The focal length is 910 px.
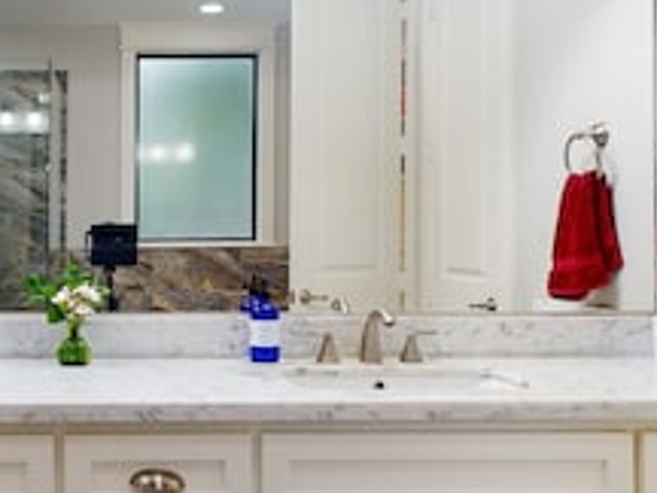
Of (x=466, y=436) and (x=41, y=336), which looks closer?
(x=466, y=436)

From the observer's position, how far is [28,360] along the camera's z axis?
213cm

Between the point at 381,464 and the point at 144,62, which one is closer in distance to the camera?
the point at 381,464

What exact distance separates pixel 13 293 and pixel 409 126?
1.08 metres

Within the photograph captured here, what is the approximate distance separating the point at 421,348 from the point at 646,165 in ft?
2.38

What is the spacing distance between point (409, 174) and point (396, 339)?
1.35 feet

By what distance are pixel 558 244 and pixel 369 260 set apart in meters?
0.48

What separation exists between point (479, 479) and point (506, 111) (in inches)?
41.4

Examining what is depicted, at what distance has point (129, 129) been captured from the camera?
2243 millimetres

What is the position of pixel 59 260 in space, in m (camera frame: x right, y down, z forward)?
(-0.66, 0.04, 2.18)

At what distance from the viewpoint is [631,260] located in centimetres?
252

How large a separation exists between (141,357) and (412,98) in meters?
0.94

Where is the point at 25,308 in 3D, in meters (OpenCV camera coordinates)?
(-0.75, 0.16, 2.16)

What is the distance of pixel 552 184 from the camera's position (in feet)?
8.19

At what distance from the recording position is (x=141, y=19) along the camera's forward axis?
2256mm

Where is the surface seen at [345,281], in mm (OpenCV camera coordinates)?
(28, 88, 2360)

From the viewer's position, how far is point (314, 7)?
236 cm

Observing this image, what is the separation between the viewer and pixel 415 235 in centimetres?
240

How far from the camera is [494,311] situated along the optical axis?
2459 millimetres

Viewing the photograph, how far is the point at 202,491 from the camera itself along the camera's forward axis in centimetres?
165

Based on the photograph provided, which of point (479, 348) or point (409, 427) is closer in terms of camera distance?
point (409, 427)
